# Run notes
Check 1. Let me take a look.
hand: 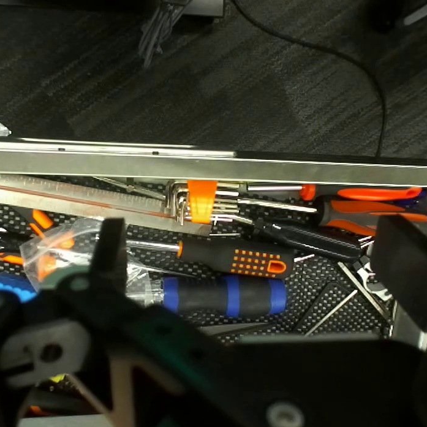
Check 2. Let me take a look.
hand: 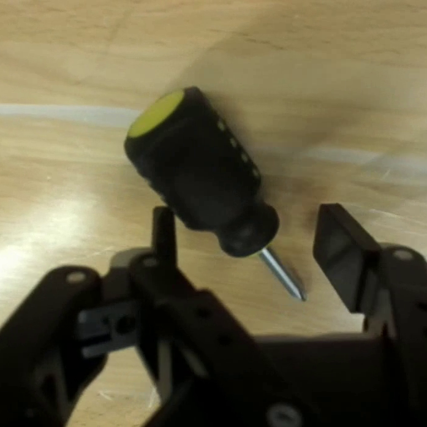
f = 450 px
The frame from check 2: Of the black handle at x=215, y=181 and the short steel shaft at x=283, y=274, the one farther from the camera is the short steel shaft.
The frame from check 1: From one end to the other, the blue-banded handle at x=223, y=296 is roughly one hundred fifteen millimetres.
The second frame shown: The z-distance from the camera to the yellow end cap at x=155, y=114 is one hundred fifty-five millimetres.
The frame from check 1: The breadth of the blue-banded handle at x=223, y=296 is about thirty-seven millimetres.
